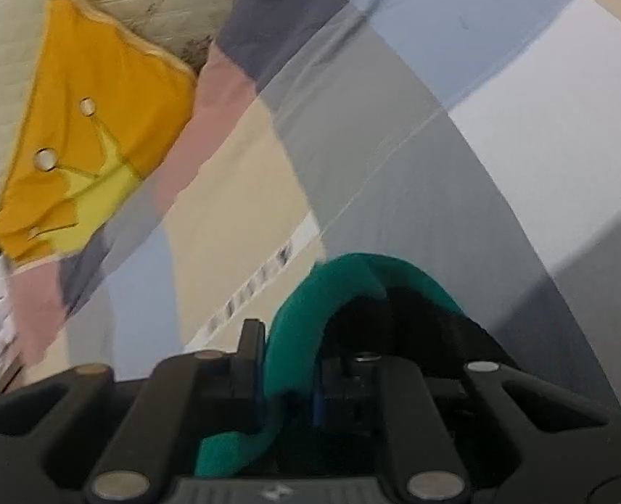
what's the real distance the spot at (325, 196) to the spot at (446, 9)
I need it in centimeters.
22.1 cm
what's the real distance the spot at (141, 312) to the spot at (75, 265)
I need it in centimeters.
28.0 cm
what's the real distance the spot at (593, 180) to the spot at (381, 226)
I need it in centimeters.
17.7 cm
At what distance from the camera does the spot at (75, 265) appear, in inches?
35.0 in
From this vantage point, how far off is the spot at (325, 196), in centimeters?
49.8 cm
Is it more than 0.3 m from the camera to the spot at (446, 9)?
yes
